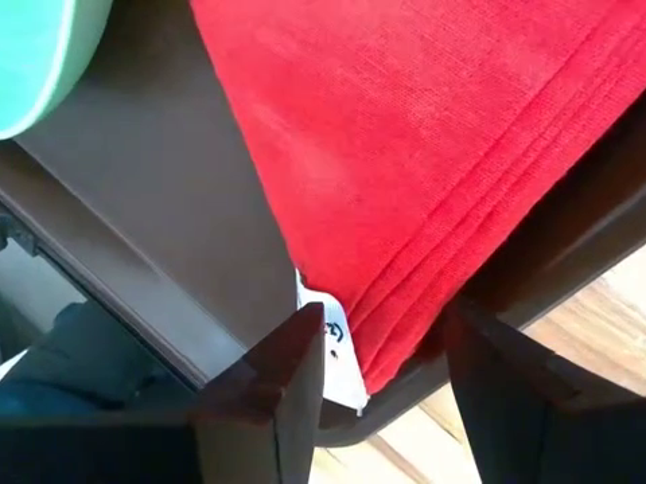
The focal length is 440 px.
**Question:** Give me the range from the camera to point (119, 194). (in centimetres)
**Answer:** The camera is 22.3 cm from point (119, 194).

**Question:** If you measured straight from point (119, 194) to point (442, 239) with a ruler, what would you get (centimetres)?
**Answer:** It comes to 17.8 cm.

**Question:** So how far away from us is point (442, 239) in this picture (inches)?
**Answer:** 4.1 in.

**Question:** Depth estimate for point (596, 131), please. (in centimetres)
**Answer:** Somewhere near 8.6 cm.

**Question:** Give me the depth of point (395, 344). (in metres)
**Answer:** It's about 0.118 m away.

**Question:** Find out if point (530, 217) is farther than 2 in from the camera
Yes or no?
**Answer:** yes

